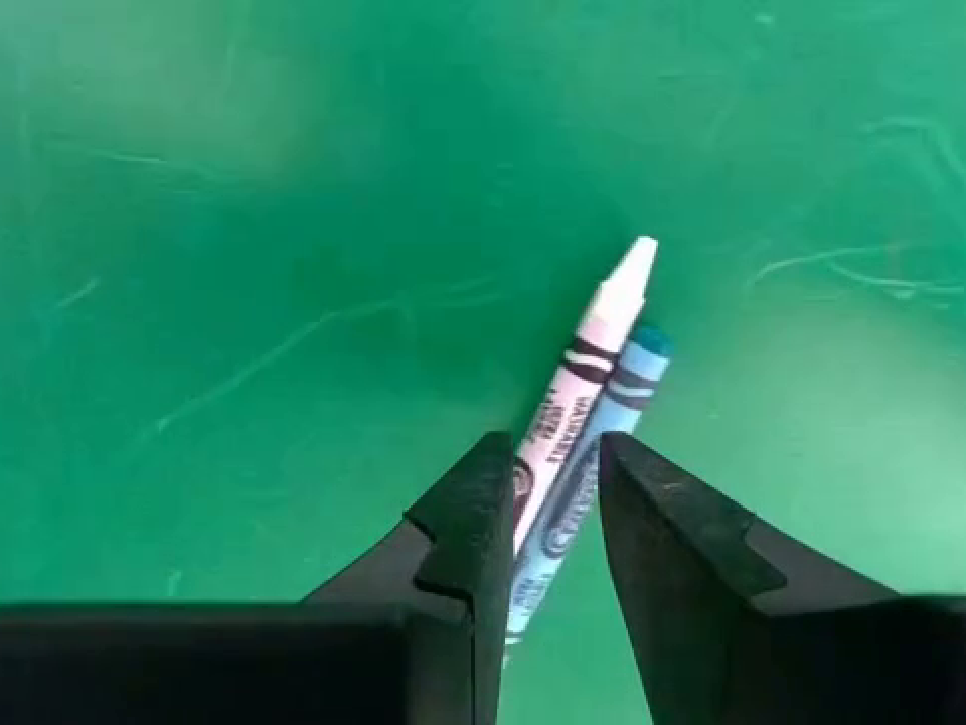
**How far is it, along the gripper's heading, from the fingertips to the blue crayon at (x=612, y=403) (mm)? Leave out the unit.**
15

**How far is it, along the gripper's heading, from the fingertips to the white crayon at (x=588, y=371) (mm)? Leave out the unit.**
14

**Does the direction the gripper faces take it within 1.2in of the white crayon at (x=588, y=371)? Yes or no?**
Yes.

